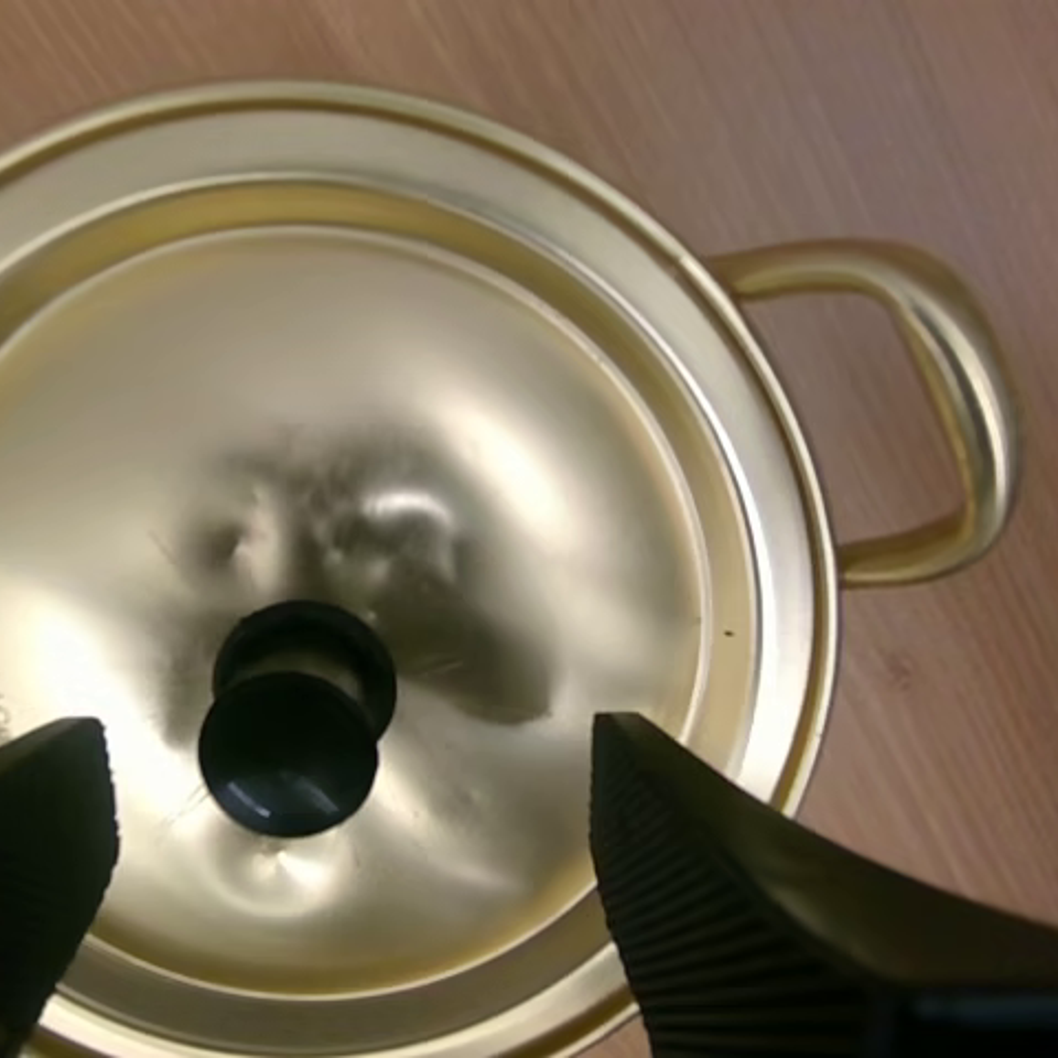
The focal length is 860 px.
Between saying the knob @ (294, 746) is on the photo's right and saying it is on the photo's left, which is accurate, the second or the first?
The second.

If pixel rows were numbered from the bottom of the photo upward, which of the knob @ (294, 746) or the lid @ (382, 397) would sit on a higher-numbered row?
The lid.

